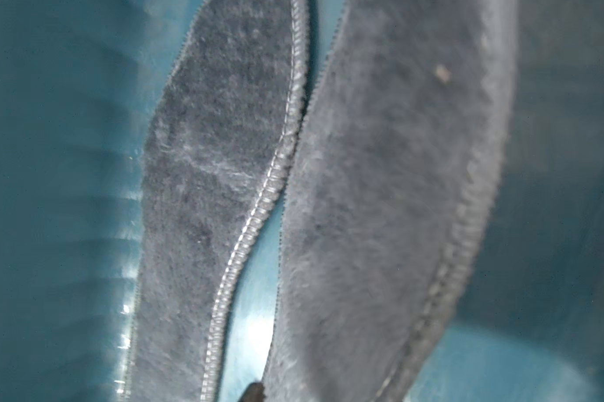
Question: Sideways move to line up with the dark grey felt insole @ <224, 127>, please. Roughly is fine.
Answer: 41mm to the left

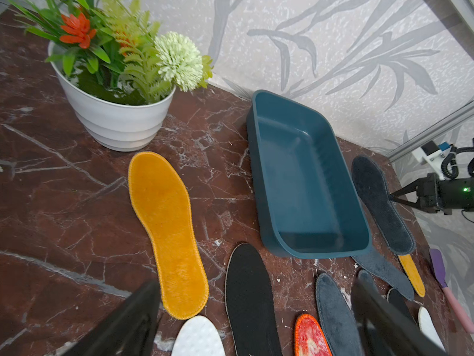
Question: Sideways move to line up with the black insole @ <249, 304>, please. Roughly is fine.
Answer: 11mm to the left

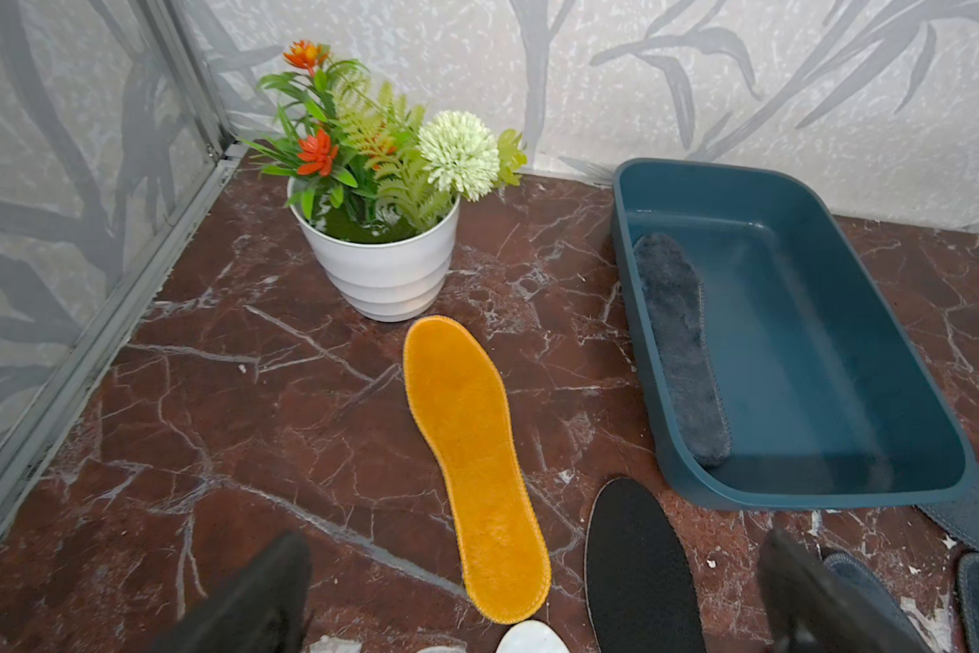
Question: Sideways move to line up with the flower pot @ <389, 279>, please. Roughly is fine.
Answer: 116mm to the left

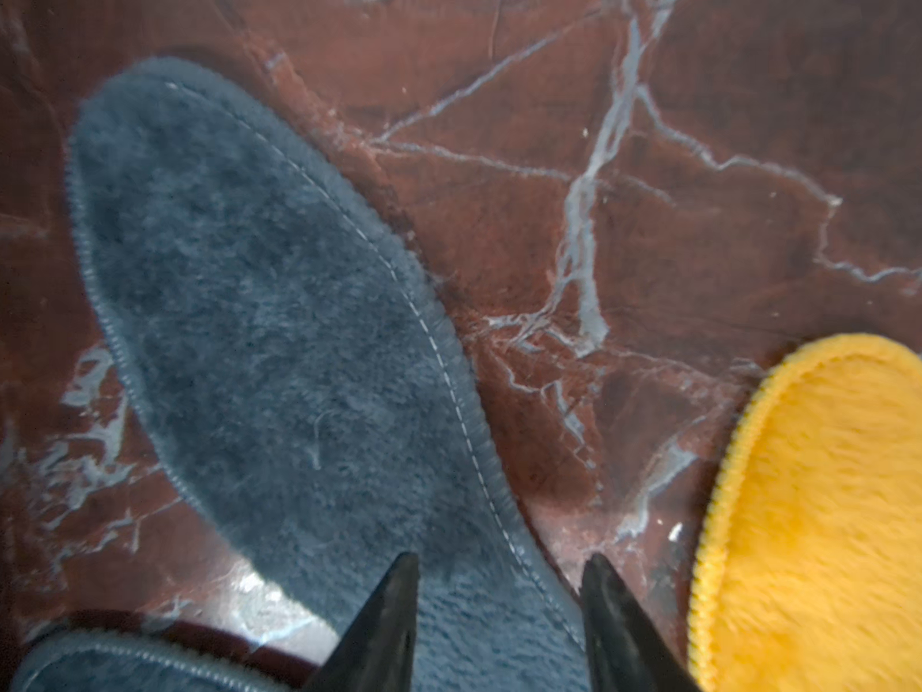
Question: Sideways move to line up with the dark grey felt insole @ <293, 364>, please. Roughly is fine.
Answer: 54mm to the left

